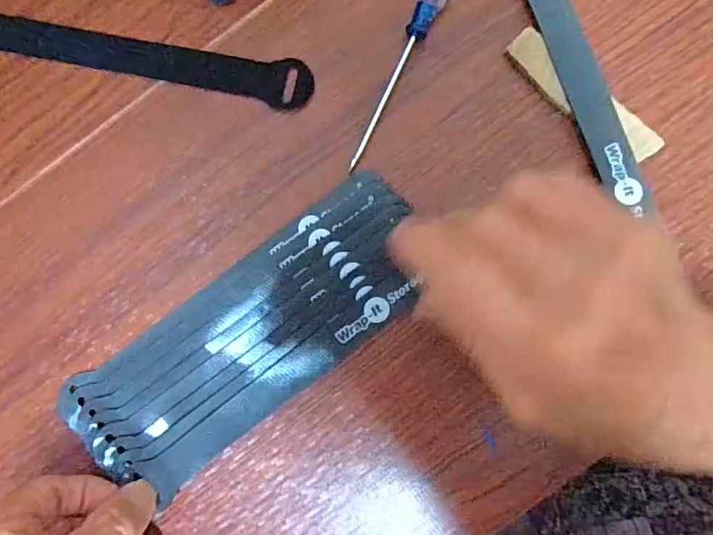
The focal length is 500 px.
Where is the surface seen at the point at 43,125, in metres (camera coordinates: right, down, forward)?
(-0.169, -0.076, 0.268)

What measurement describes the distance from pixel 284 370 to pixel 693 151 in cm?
23.0

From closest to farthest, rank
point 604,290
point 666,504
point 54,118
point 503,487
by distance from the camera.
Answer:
1. point 604,290
2. point 503,487
3. point 54,118
4. point 666,504

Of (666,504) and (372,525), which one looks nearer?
(372,525)

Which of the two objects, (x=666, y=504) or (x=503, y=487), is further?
(x=666, y=504)

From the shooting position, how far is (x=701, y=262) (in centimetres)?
24.5

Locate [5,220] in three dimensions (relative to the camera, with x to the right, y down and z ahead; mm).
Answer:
(-187, -25, 264)

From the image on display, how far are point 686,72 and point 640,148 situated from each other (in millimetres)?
50

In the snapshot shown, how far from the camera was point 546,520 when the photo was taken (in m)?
0.303

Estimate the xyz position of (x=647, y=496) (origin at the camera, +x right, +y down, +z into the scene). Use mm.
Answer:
(179, 141, 305)

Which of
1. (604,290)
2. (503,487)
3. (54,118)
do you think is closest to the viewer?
(604,290)

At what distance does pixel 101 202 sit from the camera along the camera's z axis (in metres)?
0.262

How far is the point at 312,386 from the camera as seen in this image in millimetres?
250

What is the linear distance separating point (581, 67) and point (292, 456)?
23.9cm

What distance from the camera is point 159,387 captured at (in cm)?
25.0

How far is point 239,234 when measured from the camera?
0.259m

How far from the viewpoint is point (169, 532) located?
9.73 inches

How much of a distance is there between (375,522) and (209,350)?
4.67 inches

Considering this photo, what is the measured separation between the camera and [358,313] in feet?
0.808

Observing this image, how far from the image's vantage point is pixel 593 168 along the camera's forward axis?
0.803ft

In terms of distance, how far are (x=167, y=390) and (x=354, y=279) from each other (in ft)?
0.363

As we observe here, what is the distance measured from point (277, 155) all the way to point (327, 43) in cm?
6.3
